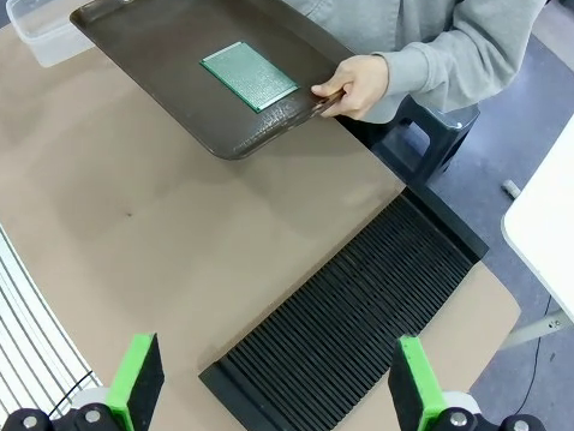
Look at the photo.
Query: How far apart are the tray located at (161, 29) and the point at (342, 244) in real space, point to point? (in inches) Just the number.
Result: 17.9
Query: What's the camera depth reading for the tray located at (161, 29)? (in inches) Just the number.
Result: 24.6
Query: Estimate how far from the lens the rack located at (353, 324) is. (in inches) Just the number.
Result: 24.5
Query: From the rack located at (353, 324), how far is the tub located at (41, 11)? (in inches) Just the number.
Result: 36.3
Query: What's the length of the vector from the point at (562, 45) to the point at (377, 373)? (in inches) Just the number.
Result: 125.5
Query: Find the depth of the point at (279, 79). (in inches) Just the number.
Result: 24.3
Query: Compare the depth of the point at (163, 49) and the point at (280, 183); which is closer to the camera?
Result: point at (163, 49)
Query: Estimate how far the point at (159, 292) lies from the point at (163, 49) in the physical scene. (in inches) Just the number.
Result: 14.4
